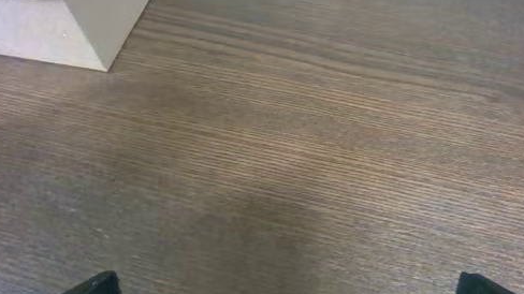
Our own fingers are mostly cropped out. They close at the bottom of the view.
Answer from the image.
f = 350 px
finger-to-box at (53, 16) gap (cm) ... 21.3
